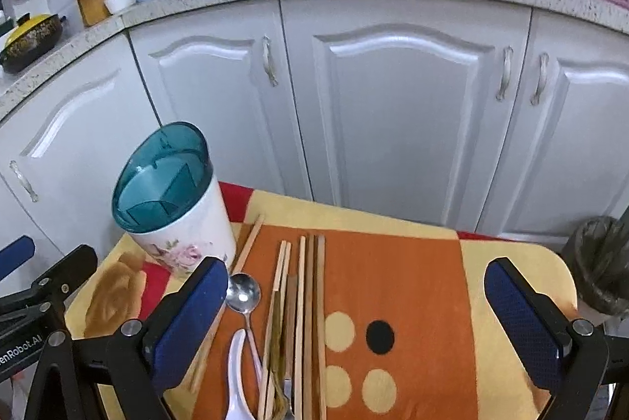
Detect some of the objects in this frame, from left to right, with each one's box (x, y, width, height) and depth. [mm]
1. wooden chopstick: [187, 214, 78, 180], 232 mm
2. metal spoon: [226, 273, 35, 112], 280 mm

